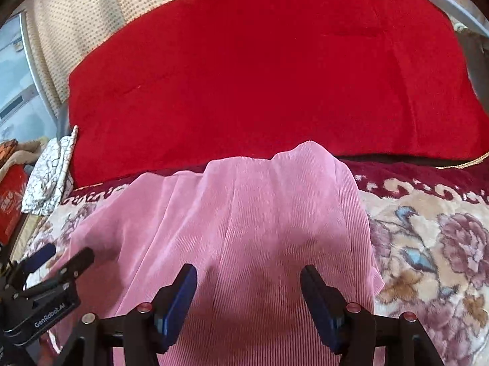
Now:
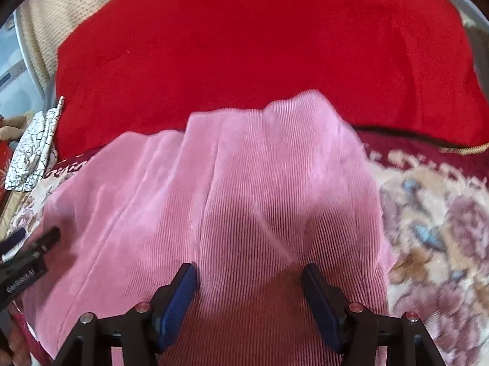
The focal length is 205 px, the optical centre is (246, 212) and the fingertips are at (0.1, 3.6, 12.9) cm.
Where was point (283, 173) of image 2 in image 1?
[288, 216]
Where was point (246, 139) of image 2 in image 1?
[257, 186]
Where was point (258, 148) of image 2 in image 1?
[267, 194]
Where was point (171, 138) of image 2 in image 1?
[187, 181]
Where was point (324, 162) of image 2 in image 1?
[323, 204]
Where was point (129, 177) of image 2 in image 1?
[152, 215]
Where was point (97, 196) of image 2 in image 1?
[123, 231]
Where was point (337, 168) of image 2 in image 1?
[335, 206]
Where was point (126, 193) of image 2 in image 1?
[150, 230]
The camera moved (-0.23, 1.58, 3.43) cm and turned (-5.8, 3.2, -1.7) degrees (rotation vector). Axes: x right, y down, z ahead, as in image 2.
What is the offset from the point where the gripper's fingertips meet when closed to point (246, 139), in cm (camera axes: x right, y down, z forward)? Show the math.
Match in image 1: (257, 186)
Lens distortion: too large to triangulate
Depth by eye ≈ 15.9 cm
Right of the camera ≈ 0.0 cm
Down from the camera ≈ -5.9 cm
Offset = (right, down, depth) − fingertips = (0.0, -5.9, 15.9) − (0.1, 3.6, 12.9) = (-0.1, -9.5, 3.0) cm
If I closed now, would that point be between the fingertips? no
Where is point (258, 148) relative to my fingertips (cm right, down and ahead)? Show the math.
Match in image 1: (267, 194)
Lens distortion: too large to triangulate
Depth by eye ≈ 15.3 cm
Right of the camera = (x − centre x) × depth ÷ focal length = (258 − 246) × 15.3 ÷ 205 = 0.9 cm
Down from the camera = (y − centre y) × depth ÷ focal length = (148 − 212) × 15.3 ÷ 205 = -4.8 cm
Offset = (right, down, depth) − fingertips = (0.9, -4.8, 15.3) − (0.1, 3.6, 12.9) = (0.8, -8.4, 2.4) cm
If I closed now, would that point be between the fingertips? no
